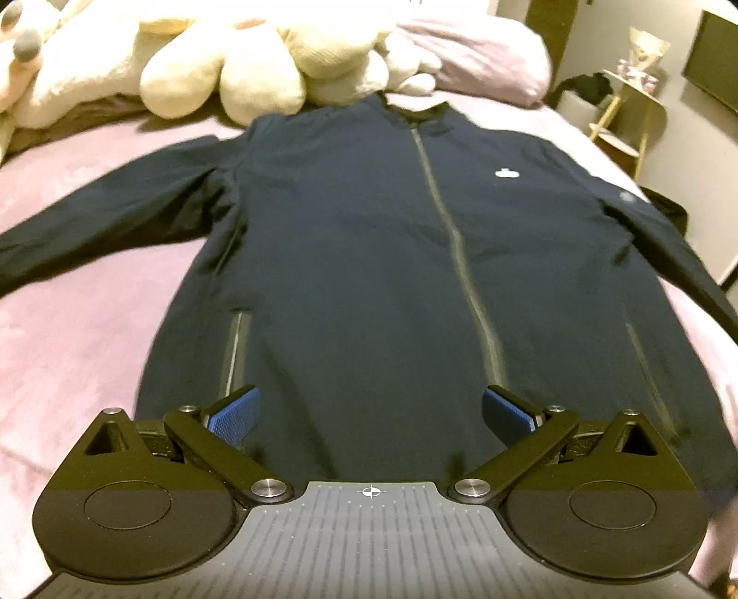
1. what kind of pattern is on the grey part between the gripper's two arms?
raised parallel ridges
2. Which of the spot at pixel (x=641, y=253) and the small side table @ (x=632, y=106) is the camera farther from?
Of the spot at pixel (x=641, y=253) and the small side table @ (x=632, y=106), the one with the larger depth is the small side table @ (x=632, y=106).
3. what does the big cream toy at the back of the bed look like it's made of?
it looks like soft, fluffy plush fabric.
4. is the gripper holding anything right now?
no, its jaws are open with nothing held between them.
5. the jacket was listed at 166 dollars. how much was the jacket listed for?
it was listed for 166 dollars.
6. What's the depth to the pink pillow @ (x=485, y=50)?
The pink pillow @ (x=485, y=50) lies at roughly 655 millimeters from the camera.
7. Could you estimate how far the dark navy zip jacket @ (x=369, y=240) is from the camera?
The depth of the dark navy zip jacket @ (x=369, y=240) is 298 millimeters.
